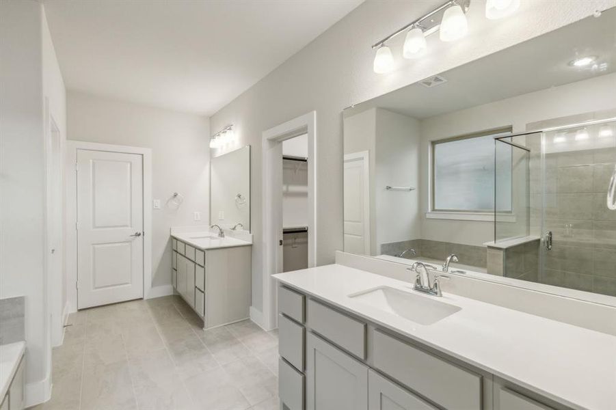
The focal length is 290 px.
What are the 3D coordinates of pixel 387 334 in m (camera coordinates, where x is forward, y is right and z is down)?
(1.12, 0.31, 0.50)

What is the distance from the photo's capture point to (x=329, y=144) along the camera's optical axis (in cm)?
221

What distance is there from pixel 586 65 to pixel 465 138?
0.47 metres

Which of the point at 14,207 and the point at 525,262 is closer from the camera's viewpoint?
the point at 525,262

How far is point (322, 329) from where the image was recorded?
4.70 feet

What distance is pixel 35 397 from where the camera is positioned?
6.23 feet

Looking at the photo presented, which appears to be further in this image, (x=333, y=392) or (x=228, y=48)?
(x=228, y=48)

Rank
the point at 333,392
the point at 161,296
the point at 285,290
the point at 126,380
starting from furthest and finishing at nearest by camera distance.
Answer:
the point at 161,296 → the point at 126,380 → the point at 285,290 → the point at 333,392

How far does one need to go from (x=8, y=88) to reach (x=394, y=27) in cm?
243

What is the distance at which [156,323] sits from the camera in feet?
10.3

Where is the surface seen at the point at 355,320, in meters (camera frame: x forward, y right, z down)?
(1.26, 0.20, 0.50)

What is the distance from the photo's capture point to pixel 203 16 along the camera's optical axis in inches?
81.4

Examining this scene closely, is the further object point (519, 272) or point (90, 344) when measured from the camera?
point (90, 344)

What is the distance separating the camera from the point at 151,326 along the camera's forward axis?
10.0 ft

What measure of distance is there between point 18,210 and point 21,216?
0.15 ft

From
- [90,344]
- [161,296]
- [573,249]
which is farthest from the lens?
[161,296]

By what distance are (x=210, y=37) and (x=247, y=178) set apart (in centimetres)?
143

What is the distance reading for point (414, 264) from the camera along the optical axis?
4.98 feet

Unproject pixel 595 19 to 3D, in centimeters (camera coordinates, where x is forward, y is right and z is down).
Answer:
(103, 102, -66)

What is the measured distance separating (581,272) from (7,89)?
3175 millimetres

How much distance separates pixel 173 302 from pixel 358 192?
312cm

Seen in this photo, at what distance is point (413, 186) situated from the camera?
1.64 m

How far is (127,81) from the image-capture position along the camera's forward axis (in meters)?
3.16
